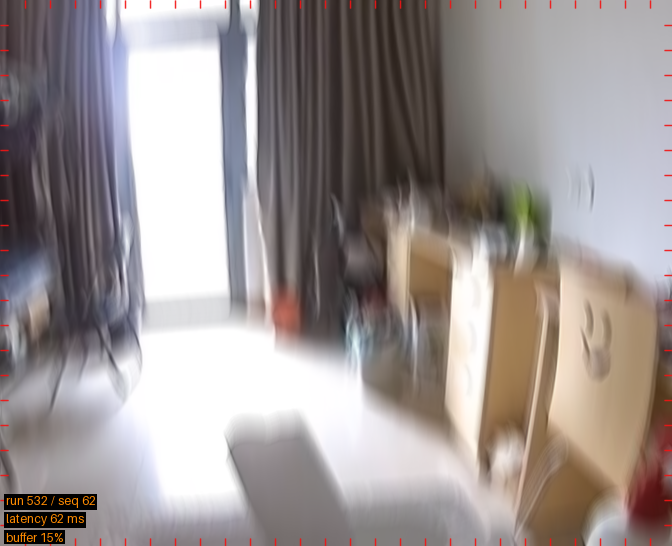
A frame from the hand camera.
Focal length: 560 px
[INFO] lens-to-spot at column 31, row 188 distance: 10 feet
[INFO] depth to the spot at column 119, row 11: 11 feet
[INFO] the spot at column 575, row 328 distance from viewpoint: 4 feet
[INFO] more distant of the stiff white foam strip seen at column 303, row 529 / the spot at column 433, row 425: the spot at column 433, row 425
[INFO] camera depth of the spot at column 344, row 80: 12 feet
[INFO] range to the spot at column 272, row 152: 12 feet
